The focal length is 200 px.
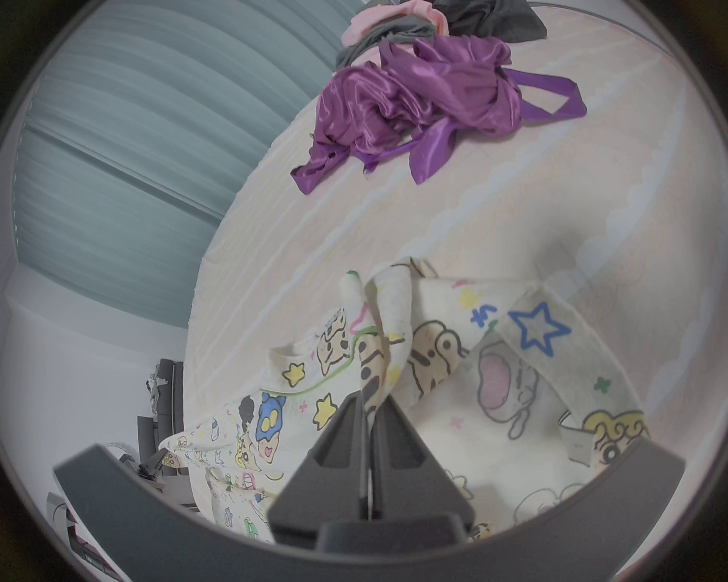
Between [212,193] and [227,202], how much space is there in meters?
0.13

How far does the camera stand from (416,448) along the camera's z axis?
53 mm

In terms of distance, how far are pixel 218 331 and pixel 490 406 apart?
493 mm

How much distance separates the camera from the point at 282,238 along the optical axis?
27.9 centimetres

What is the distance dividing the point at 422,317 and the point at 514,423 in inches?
2.91

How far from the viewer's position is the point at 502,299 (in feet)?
0.25

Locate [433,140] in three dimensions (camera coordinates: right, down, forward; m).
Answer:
(0.055, -0.119, 0.126)

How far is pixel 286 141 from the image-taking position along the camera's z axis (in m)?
0.59

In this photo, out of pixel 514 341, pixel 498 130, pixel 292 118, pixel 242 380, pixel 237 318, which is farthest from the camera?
pixel 292 118

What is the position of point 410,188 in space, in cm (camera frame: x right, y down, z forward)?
(3.9, -8.6, 15.1)

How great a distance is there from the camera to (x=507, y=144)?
105 mm

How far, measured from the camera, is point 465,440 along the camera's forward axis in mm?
82

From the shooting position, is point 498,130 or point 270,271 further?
point 270,271

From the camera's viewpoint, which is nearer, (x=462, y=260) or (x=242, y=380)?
(x=462, y=260)

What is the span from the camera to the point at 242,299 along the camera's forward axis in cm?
32.1

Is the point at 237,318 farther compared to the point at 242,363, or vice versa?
the point at 237,318

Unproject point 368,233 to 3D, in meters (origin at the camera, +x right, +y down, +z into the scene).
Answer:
(0.005, -0.050, 0.165)

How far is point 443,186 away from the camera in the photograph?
13.1 centimetres

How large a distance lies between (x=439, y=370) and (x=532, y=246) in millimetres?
85

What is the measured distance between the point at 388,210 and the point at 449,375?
0.13 m

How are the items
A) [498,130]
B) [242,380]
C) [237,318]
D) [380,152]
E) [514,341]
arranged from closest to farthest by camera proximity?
[514,341], [498,130], [380,152], [242,380], [237,318]

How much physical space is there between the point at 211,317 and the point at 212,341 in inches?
3.98

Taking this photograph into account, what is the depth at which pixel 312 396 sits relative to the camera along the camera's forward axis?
13.3 centimetres
